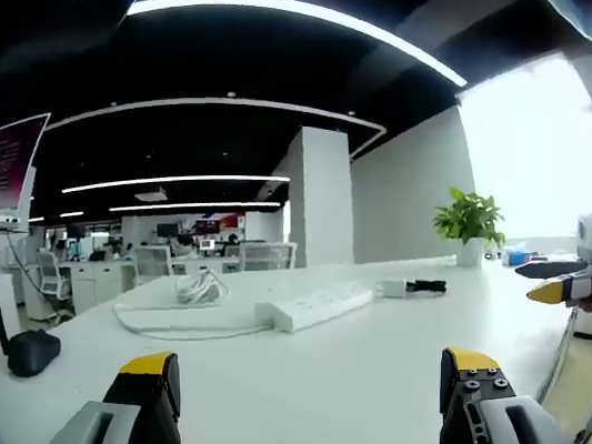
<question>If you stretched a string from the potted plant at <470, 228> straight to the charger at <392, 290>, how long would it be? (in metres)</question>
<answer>0.690 m</answer>
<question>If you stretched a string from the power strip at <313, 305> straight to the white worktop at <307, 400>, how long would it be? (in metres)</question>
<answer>0.197 m</answer>
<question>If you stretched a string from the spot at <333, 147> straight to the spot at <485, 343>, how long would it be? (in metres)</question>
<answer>3.407 m</answer>
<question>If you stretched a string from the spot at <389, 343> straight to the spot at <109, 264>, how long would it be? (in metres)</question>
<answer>2.789 m</answer>
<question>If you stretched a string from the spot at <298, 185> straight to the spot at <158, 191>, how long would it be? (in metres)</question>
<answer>3.540 m</answer>
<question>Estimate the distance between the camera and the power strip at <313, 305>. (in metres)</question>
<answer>0.331 m</answer>
